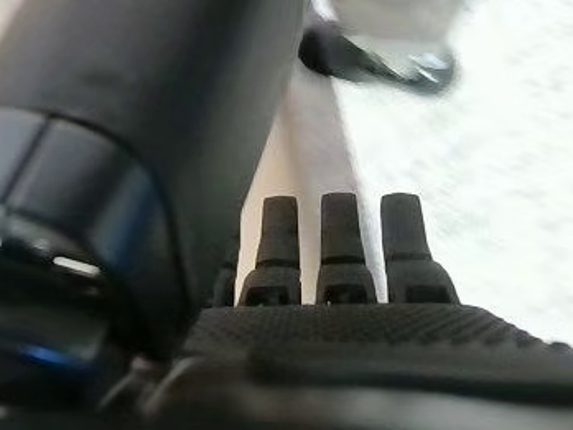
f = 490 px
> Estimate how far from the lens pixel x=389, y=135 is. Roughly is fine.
Around 24 inches.
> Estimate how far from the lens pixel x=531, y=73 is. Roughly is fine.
Around 22 inches.
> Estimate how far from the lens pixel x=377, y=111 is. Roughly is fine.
Around 24 inches.
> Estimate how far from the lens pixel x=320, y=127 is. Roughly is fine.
Around 25 inches.
